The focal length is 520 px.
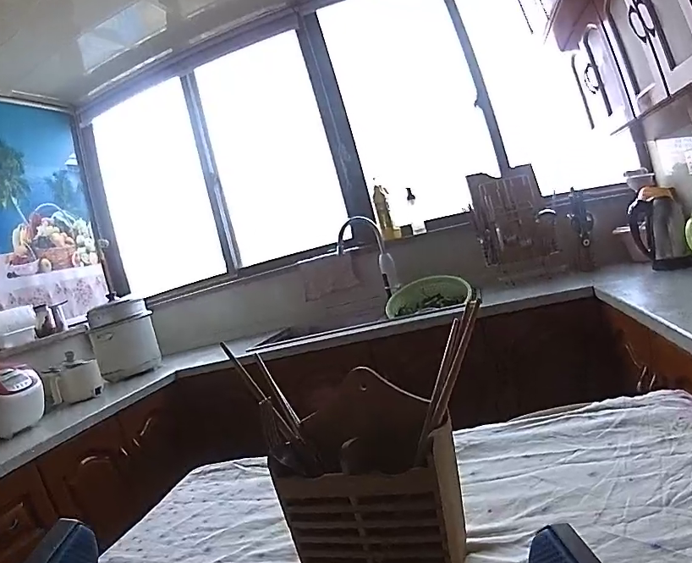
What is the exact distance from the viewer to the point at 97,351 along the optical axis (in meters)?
1.839

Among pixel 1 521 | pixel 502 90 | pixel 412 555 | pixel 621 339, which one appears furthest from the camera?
pixel 502 90

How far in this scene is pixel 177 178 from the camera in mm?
2519

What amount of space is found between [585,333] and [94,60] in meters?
2.396

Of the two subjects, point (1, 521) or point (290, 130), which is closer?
point (1, 521)

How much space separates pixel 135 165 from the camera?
256.6 cm

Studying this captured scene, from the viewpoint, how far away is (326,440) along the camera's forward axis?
0.459m

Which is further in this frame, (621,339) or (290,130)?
(290,130)

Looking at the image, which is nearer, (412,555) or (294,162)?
(412,555)

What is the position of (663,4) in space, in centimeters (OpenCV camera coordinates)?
(74.1, -68.5, 93.2)

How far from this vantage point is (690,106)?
119.5cm

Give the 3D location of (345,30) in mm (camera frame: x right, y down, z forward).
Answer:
(16, -1200, 2274)

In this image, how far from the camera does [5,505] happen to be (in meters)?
0.938

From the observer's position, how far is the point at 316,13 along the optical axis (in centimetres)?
228.4

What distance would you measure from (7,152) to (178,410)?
4.873 ft

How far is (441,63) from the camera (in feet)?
7.180

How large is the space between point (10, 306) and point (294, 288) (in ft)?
4.035

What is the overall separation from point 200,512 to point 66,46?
2167 millimetres

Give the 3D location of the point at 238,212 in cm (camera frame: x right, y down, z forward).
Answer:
(-51.3, -34.3, 247.5)

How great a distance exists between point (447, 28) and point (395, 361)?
5.137 ft

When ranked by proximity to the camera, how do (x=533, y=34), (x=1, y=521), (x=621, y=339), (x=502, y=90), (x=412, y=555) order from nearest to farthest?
(x=412, y=555)
(x=1, y=521)
(x=621, y=339)
(x=533, y=34)
(x=502, y=90)

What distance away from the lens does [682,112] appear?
1296mm

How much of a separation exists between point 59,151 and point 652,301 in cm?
263.8
